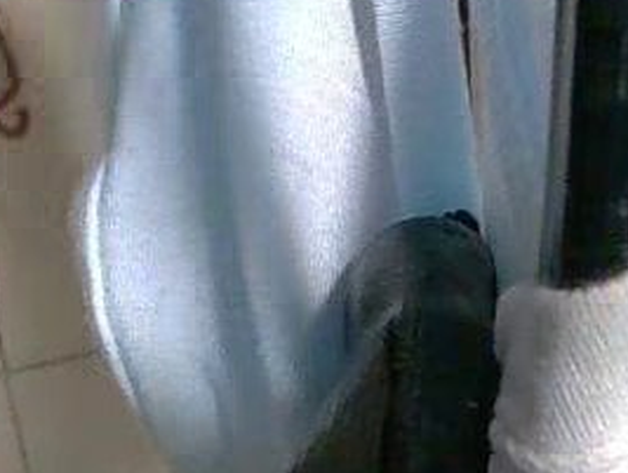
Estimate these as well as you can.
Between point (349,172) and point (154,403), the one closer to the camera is point (349,172).
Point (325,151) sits 10.1 cm from the camera.
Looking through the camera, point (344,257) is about 10.1 cm away.
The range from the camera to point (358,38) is 10.0 cm.
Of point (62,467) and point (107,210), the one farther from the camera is point (62,467).
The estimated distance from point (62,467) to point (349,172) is 78.2 cm.
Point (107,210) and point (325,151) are 4.3 cm apart.
